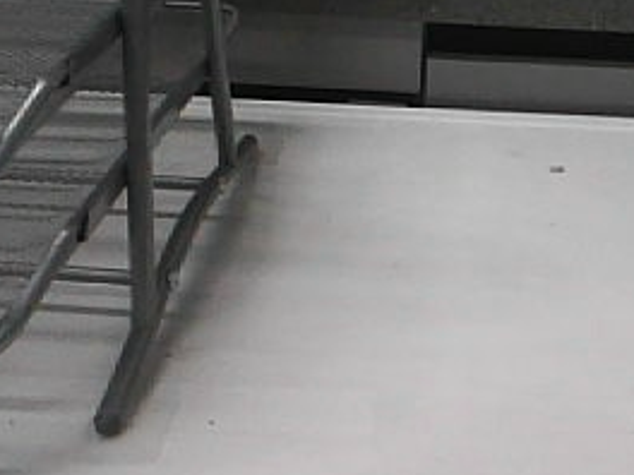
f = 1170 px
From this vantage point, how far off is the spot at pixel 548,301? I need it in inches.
20.3 in

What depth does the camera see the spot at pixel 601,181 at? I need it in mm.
632 mm

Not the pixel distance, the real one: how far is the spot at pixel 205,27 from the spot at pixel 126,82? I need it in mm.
135 mm

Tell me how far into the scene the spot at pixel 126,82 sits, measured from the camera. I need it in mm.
456 mm

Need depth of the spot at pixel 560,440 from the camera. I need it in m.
0.421 m

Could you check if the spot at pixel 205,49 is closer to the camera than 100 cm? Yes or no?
Yes

